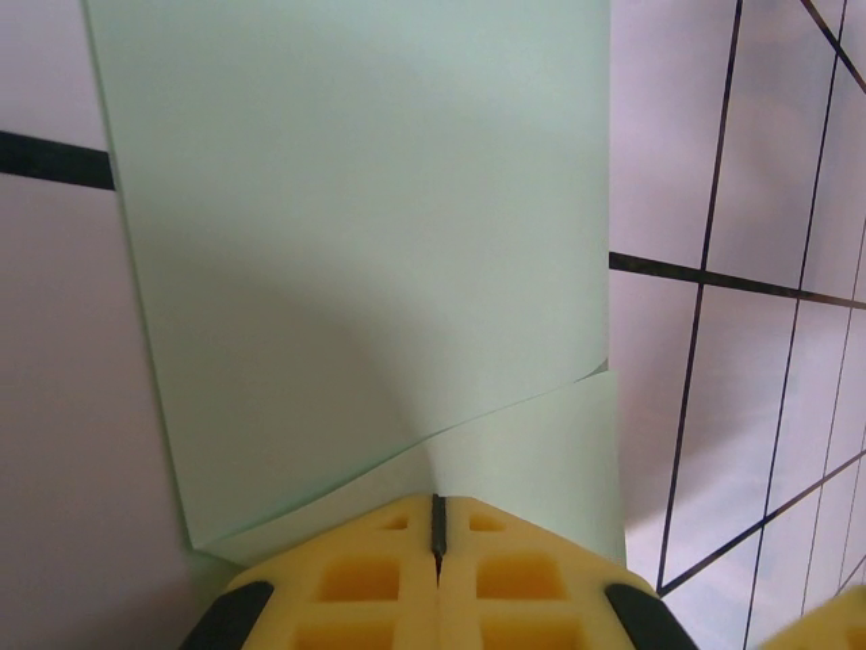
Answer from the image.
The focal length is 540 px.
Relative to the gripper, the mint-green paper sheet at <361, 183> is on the left.
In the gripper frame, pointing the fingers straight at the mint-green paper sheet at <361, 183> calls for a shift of 0.011 m to the left and 0.057 m up.
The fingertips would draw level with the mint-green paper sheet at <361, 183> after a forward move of 0.010 m.
